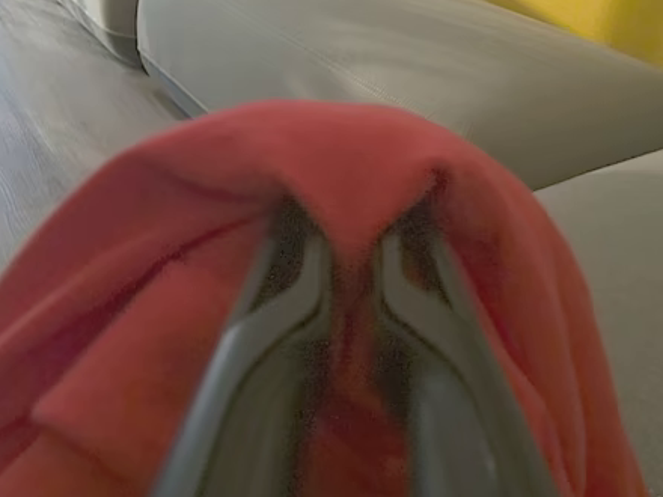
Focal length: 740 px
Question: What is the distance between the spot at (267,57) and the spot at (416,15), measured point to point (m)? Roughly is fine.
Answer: 0.26 metres

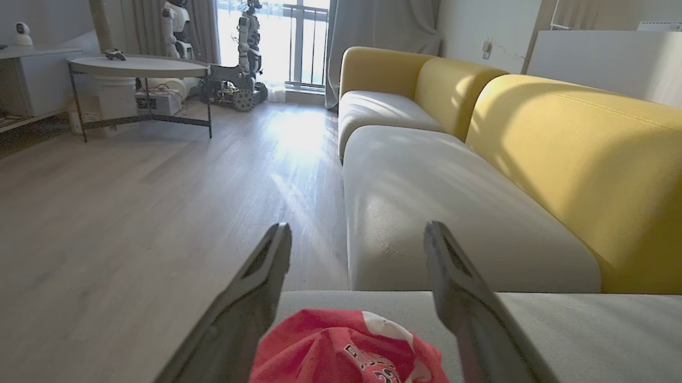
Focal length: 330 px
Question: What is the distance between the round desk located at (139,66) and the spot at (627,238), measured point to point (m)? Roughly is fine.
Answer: 2.32 metres

